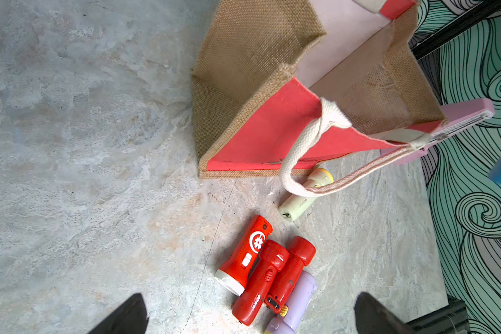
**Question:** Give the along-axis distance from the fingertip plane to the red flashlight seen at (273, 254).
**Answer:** around 0.194 m

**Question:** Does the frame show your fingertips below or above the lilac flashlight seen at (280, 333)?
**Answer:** above

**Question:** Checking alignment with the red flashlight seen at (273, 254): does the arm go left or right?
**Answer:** right

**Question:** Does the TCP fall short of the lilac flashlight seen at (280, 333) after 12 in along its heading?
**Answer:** no

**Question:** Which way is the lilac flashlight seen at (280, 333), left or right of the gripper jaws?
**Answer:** right

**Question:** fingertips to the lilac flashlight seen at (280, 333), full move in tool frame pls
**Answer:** right 0.047 m, then down 0.258 m, then forward 0.131 m

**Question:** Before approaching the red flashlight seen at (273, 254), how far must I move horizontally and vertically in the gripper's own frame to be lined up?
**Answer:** right 0.040 m, then down 0.172 m

